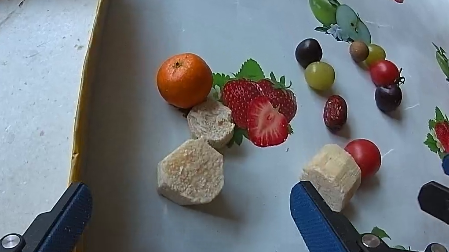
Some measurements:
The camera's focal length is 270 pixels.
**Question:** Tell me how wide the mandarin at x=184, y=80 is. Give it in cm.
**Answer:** 3.4 cm

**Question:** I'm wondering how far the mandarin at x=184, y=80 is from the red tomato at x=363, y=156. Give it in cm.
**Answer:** 13.4 cm

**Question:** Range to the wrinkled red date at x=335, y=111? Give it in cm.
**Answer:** 18.4 cm

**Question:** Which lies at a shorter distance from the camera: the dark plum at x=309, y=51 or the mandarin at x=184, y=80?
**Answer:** the mandarin

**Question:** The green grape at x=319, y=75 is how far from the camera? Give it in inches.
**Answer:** 7.8 in

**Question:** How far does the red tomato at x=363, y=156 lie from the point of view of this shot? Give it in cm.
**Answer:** 16.0 cm

